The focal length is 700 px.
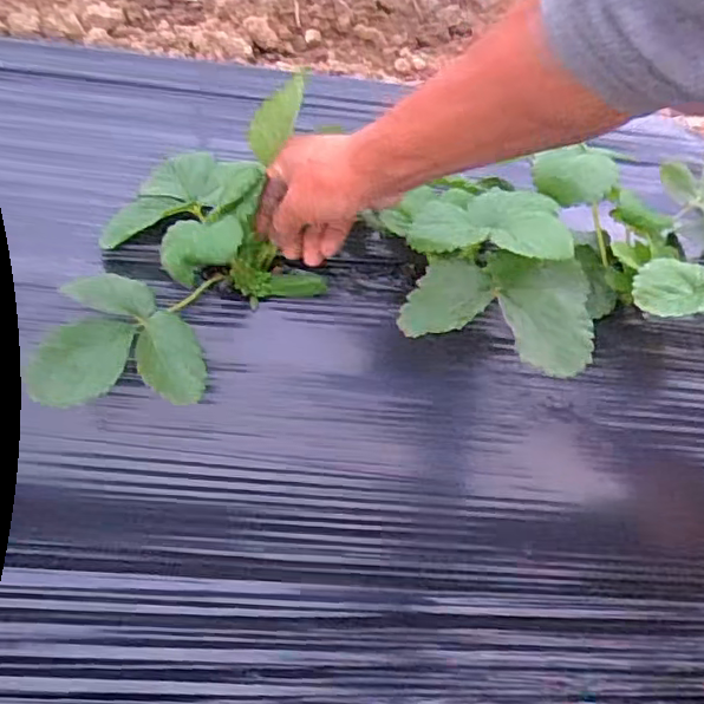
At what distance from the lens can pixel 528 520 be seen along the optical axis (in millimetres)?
582

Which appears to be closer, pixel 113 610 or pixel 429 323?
pixel 429 323

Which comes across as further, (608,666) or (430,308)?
(608,666)

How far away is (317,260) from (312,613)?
0.287 metres

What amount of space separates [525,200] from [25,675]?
1.761 feet

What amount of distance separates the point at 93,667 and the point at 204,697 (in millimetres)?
90

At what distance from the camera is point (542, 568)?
59.1 centimetres

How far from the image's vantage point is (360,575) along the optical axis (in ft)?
1.904

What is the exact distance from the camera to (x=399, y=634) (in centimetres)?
58.8

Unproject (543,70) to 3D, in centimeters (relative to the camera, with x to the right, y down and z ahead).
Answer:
(9.0, -13.3, 33.0)

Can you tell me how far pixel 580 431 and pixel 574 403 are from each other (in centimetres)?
2.5

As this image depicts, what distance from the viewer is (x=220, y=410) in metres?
0.548

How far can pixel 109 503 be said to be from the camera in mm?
555

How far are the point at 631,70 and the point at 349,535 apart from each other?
0.404m

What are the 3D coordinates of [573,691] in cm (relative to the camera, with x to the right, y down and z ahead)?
(18.5, 28.3, 58.6)

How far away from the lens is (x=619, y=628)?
1.986 feet

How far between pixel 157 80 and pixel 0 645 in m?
0.587

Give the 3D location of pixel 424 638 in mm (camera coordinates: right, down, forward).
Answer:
(61, 240, 589)

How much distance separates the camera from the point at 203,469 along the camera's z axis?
1.829 feet

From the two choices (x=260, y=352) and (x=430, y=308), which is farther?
(x=260, y=352)

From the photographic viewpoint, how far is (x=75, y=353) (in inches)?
19.42
